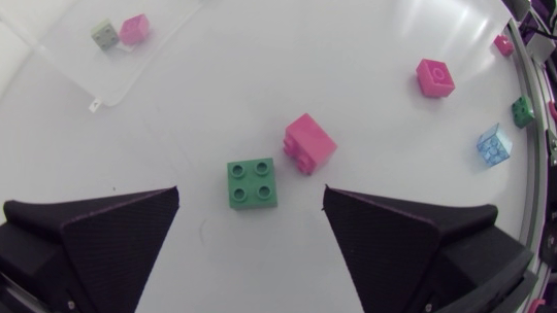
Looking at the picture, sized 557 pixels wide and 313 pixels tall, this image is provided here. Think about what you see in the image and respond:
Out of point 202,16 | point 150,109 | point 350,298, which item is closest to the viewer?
point 350,298

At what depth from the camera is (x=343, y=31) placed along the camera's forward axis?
0.723 feet

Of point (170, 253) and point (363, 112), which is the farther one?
point (363, 112)

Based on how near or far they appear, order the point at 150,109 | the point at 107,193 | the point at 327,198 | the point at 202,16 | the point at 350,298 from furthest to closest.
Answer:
1. the point at 202,16
2. the point at 150,109
3. the point at 107,193
4. the point at 350,298
5. the point at 327,198

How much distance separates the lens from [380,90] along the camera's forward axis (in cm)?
19.6

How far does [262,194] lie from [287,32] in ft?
0.56

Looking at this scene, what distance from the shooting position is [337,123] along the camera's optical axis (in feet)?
0.61

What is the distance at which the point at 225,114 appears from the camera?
0.19 metres

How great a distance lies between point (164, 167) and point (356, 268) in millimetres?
159

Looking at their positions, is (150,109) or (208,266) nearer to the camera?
(208,266)

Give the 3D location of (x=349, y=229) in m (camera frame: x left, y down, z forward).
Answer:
(-0.029, 0.029, 0.088)

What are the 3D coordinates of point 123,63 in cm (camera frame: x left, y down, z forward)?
(18.2, -10.8, 21.5)

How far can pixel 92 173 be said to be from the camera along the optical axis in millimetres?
173

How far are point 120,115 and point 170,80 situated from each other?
0.210 ft

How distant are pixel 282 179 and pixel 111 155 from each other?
0.16 metres

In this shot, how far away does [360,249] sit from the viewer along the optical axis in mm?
79

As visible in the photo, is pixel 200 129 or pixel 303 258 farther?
pixel 200 129

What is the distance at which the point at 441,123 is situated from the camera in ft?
0.61

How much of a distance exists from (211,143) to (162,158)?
0.148 ft

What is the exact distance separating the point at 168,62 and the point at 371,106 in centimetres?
20.6

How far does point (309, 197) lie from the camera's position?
0.17m

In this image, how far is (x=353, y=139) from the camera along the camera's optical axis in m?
0.18

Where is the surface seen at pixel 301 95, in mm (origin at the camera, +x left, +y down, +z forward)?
(-20, -52, 195)
